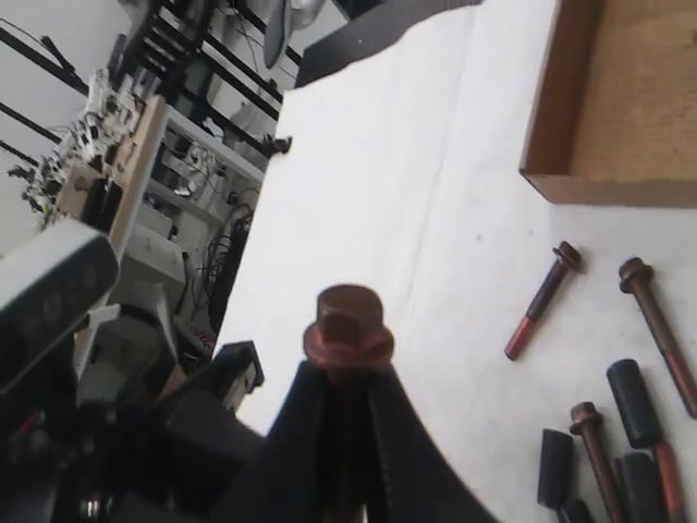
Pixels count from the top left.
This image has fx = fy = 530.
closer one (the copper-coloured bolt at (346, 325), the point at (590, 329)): the copper-coloured bolt at (346, 325)
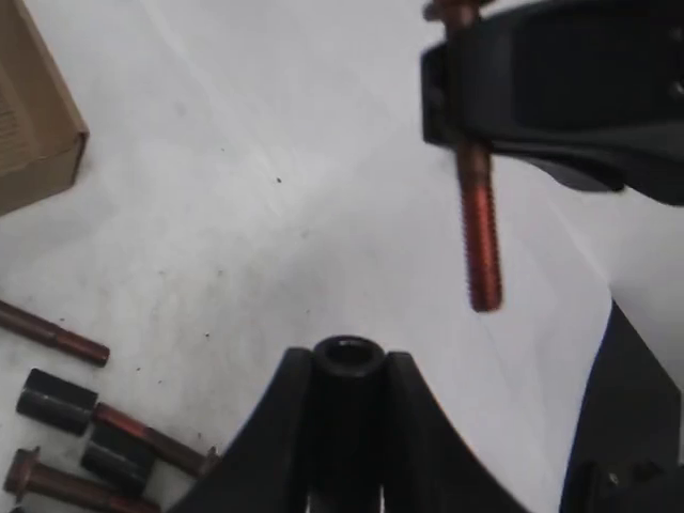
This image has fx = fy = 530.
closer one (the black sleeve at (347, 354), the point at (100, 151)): the black sleeve at (347, 354)
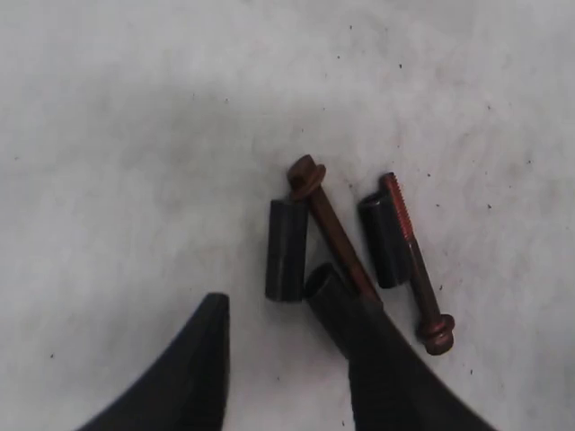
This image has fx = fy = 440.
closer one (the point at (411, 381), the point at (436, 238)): the point at (411, 381)
